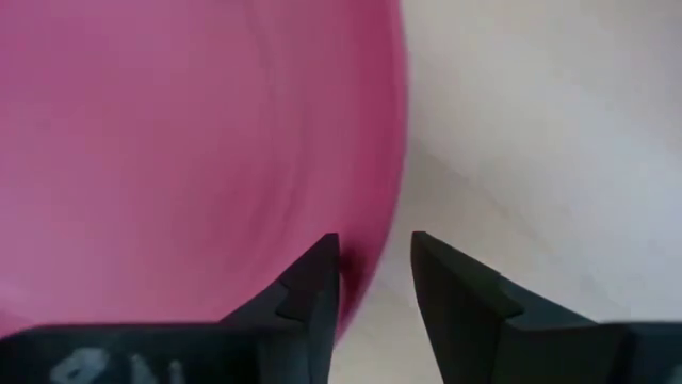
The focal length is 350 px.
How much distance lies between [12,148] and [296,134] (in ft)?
0.373

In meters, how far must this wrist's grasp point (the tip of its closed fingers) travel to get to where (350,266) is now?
0.014

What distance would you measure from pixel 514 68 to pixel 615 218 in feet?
0.220

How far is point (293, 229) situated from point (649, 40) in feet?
0.465

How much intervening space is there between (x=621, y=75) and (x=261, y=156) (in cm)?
13.2

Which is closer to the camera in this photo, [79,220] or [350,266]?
[350,266]

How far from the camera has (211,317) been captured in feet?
0.464

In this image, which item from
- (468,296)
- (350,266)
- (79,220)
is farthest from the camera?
(79,220)

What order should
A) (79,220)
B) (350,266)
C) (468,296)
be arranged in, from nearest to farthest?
1. (468,296)
2. (350,266)
3. (79,220)

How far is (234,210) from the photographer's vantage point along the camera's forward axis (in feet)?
0.447

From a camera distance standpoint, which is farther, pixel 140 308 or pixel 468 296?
pixel 140 308

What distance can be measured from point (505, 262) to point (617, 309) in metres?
0.047

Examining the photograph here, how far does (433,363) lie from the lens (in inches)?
5.45

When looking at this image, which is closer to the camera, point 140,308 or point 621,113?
point 621,113

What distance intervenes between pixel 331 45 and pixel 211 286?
0.105 meters

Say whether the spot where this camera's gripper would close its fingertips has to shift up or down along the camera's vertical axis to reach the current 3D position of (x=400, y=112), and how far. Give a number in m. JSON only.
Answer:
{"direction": "up", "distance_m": 0.048}

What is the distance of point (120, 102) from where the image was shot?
0.432ft

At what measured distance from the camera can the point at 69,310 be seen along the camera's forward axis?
0.145m

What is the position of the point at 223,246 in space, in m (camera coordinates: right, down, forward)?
(-0.047, 0.021, 0.139)

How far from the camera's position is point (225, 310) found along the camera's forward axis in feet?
0.462

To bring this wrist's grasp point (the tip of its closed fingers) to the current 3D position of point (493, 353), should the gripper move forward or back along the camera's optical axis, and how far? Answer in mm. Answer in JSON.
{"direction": "back", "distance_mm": 49}

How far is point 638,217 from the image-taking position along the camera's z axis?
4.95 inches

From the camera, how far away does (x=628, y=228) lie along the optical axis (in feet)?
0.415

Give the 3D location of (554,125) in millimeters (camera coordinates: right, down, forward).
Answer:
(77, -24, 123)

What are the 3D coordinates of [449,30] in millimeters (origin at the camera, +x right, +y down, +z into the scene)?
(38, -57, 120)

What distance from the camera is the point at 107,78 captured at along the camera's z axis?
0.130 meters

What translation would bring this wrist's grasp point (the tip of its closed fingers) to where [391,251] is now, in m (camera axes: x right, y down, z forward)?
(0.009, 0.004, 0.024)
